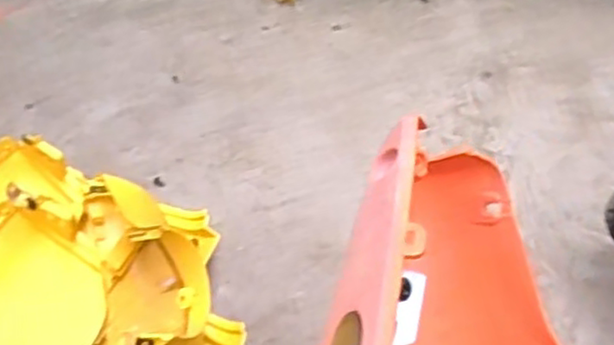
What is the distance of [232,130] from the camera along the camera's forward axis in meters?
1.088

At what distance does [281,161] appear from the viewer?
1051mm

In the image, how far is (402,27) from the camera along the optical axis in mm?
1304

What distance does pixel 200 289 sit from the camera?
709 mm

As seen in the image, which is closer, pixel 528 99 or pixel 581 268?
pixel 581 268

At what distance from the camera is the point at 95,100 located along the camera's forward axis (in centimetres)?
111.6

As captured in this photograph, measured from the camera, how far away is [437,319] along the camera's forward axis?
359mm

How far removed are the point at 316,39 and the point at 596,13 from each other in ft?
1.915

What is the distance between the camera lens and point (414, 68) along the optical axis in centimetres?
121.8

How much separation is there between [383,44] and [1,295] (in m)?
0.781

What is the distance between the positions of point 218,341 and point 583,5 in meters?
1.058

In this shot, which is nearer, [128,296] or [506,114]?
[128,296]

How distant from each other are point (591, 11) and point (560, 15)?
0.070 m

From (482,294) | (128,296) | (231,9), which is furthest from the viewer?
(231,9)

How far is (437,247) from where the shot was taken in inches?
14.28

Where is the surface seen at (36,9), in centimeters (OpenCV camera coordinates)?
(-49.3, -29.7, 125.0)

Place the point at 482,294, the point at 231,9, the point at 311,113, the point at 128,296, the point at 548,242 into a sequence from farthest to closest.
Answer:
the point at 231,9 > the point at 311,113 > the point at 548,242 > the point at 128,296 > the point at 482,294

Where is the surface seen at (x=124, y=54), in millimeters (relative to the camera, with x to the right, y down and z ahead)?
(-318, -206, 1198)

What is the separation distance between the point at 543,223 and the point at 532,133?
0.186 m

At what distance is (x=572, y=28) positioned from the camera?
4.368 feet

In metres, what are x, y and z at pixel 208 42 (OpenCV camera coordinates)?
(-0.176, -0.233, 1.226)

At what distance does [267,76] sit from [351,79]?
144mm
